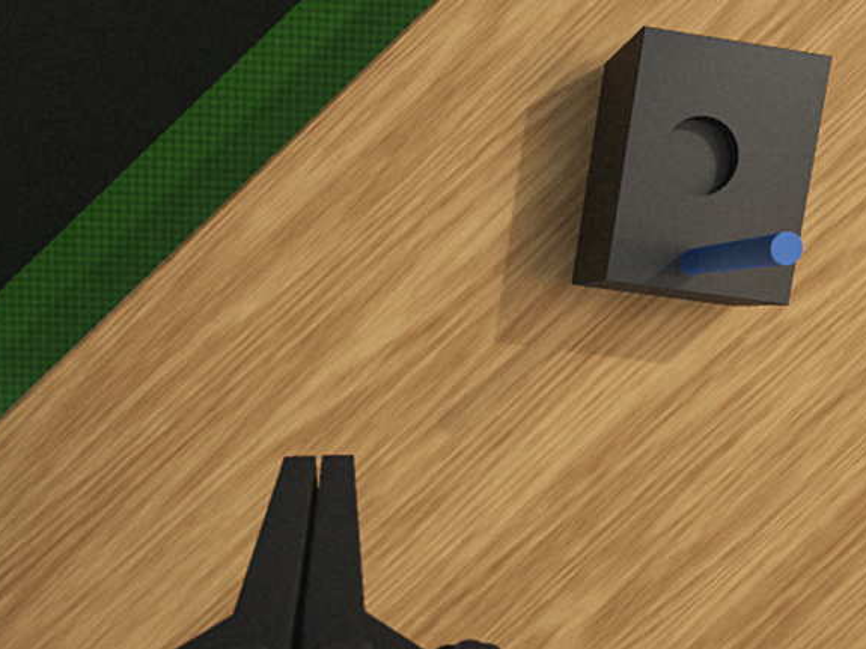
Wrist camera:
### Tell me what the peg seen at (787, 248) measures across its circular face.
1.0 centimetres.

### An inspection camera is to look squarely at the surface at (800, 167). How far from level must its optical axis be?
90 degrees.

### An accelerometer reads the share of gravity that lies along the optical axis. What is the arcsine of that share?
82 degrees.

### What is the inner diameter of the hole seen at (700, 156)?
2.9 centimetres.

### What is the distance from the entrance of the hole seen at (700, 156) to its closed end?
0.6 centimetres.

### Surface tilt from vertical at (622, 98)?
0 degrees.

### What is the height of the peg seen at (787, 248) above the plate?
5.0 centimetres.

